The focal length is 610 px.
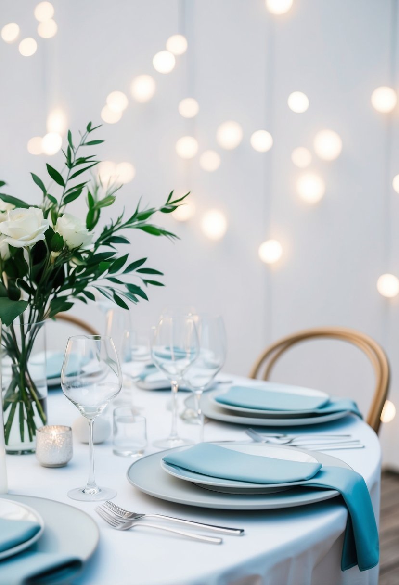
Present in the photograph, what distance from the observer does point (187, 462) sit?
836 millimetres

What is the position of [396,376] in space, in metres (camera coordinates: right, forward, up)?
(0.87, 2.67, -0.37)

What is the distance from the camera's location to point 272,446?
37.5 inches

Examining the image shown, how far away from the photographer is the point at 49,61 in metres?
3.08

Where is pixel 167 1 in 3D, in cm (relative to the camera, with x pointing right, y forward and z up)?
(-16, 304, 146)

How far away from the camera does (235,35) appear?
9.84 feet

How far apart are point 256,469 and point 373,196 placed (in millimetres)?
2133

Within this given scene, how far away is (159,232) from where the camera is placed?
3.63 ft

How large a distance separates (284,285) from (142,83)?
1.26 metres

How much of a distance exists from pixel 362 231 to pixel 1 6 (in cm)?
210

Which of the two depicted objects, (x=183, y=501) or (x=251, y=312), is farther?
(x=251, y=312)

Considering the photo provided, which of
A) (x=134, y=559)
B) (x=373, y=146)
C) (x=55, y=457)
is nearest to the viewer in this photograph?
(x=134, y=559)

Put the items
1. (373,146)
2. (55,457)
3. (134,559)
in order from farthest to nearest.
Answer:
(373,146), (55,457), (134,559)

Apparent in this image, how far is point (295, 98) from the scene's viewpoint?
2.88 meters

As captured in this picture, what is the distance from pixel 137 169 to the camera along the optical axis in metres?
3.16

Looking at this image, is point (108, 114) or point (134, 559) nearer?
point (134, 559)

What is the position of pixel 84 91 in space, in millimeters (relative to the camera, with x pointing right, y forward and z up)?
(-587, 3094, 1027)

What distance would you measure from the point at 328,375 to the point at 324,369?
0.03 m

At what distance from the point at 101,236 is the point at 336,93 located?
2.05 meters

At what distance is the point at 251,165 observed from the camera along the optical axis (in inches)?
119

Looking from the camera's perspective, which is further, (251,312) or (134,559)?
(251,312)

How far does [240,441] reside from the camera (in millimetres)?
990

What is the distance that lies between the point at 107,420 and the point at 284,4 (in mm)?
2433
